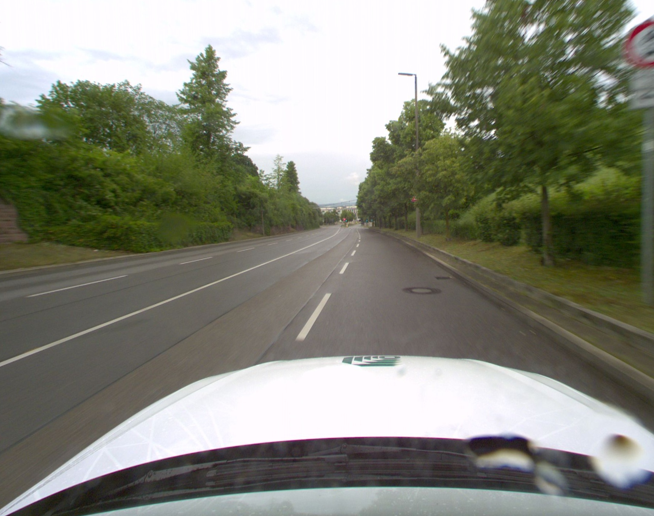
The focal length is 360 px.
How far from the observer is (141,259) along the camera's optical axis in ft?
53.8

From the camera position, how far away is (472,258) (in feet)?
34.8

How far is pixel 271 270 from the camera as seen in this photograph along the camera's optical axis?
39.3 feet

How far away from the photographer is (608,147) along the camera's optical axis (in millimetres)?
5335

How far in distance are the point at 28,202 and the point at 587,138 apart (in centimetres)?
1942

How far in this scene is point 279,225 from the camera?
1857 inches

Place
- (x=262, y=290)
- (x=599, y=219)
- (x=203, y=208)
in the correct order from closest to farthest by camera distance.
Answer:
1. (x=599, y=219)
2. (x=262, y=290)
3. (x=203, y=208)

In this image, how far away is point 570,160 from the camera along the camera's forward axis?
634 centimetres

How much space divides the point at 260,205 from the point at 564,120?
36.8 meters

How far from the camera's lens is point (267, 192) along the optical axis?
48.3 meters

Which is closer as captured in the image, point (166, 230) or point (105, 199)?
point (105, 199)

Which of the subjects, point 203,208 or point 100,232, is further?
point 203,208

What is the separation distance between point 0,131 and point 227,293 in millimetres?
13508

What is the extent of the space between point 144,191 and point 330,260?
1250 centimetres

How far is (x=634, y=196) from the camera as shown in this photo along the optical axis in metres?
5.82

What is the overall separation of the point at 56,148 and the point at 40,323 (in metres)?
14.7

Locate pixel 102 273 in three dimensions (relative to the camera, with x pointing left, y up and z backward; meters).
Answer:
(6.82, -0.40, -11.97)

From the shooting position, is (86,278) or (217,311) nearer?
(217,311)

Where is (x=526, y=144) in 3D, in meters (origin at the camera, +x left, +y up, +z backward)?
(-3.40, 1.90, -5.52)

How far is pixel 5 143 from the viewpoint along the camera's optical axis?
14.8m

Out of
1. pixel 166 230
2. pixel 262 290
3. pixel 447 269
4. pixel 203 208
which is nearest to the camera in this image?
pixel 262 290

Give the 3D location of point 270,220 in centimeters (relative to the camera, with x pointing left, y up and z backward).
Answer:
(638, 448, -4283)

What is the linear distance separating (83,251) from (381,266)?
12769 millimetres
